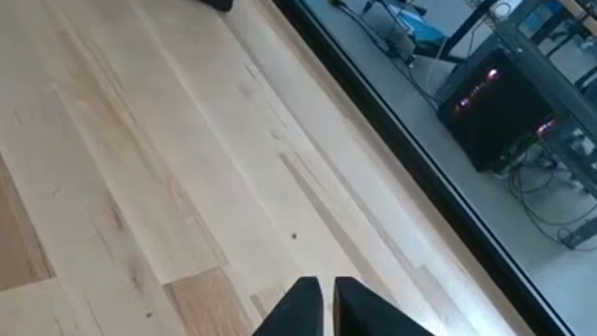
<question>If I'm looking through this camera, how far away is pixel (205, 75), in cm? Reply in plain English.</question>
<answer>In this image, the depth of pixel (205, 75) is roughly 37.6 cm.</answer>
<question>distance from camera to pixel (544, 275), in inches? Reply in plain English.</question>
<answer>From the viewpoint of this photo, pixel (544, 275) is 96.8 in away.</answer>
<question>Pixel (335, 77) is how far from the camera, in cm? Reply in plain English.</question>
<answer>Pixel (335, 77) appears at a camera distance of 49.4 cm.</answer>
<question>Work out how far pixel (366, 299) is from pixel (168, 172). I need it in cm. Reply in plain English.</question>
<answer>The segment joining pixel (366, 299) and pixel (168, 172) has a length of 21.9 cm.</answer>
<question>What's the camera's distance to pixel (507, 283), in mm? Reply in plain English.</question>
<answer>The estimated depth of pixel (507, 283) from the camera is 405 mm.</answer>
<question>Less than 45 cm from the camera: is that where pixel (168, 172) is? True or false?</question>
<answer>True.</answer>
